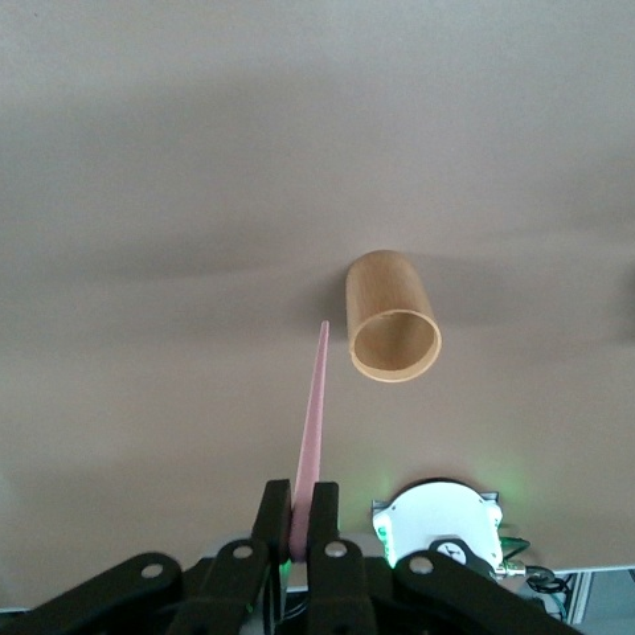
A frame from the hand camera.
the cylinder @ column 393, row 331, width That'd be about 7.8 cm.
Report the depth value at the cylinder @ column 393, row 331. It's about 53.5 cm away.
